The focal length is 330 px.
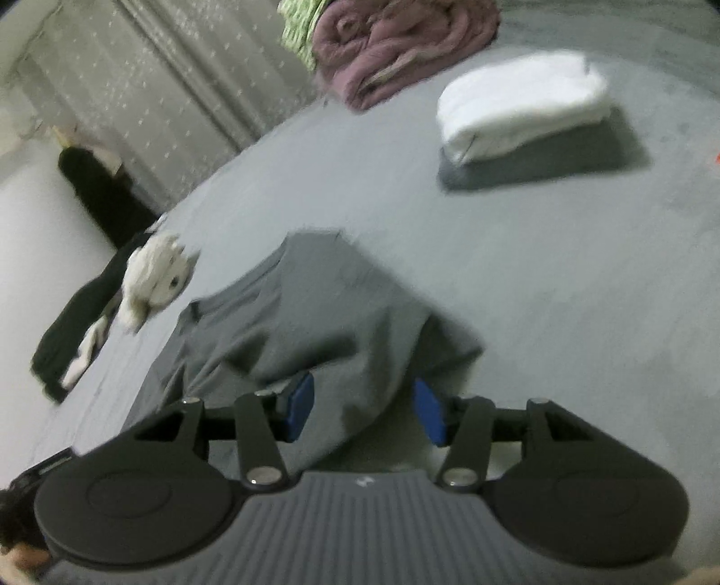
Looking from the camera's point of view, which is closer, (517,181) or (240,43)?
(517,181)

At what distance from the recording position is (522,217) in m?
0.26

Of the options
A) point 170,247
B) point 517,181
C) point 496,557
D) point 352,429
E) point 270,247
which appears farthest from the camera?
point 170,247

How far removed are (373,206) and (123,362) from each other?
0.56m

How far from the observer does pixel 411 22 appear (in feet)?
1.96

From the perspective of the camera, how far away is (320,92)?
1.93 m

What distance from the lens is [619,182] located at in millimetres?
216

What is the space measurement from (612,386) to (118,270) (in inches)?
47.70

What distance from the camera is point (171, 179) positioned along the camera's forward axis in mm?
2047

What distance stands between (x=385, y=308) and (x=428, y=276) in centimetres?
7.9

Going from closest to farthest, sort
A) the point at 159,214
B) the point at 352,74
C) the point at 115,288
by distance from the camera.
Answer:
the point at 352,74
the point at 115,288
the point at 159,214

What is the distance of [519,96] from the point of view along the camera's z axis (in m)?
0.23

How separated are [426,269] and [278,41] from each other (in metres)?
2.20

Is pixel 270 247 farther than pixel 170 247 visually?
No

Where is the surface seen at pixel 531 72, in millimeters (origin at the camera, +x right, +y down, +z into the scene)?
(168, -225, 245)

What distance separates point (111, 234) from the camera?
191.3cm

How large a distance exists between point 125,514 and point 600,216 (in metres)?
0.31

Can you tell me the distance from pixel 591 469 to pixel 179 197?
2.65m

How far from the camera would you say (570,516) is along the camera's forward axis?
1.60 inches

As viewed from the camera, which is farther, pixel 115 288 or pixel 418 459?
pixel 115 288

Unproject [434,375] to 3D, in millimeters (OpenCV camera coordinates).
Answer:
(43, 46, 195)

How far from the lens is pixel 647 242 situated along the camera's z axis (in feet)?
0.57

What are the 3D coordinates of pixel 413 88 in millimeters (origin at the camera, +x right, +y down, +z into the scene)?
(117, -484, 658)
